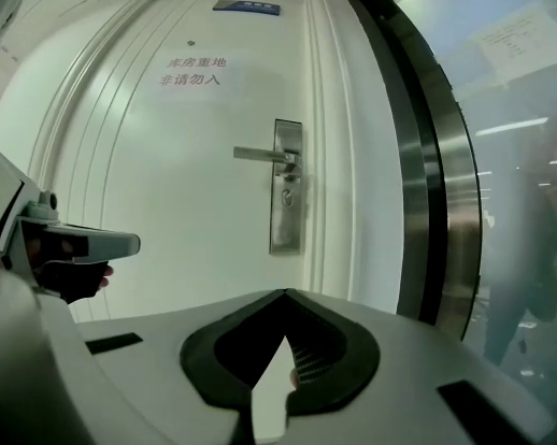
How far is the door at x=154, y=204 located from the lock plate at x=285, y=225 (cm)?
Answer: ~30.6 centimetres
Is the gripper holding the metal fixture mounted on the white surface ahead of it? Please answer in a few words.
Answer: No, it is not
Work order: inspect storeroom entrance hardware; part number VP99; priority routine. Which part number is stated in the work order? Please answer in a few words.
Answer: VP99
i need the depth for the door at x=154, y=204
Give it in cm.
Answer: ~32.0 centimetres
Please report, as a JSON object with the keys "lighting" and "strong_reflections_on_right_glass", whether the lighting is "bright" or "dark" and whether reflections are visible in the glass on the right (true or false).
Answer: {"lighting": "bright", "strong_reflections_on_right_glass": true}
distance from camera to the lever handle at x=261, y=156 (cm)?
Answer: ~30.1 centimetres
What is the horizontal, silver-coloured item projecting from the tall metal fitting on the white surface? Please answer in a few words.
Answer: A lever door handle
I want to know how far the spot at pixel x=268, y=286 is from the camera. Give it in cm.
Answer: ~36.3 centimetres
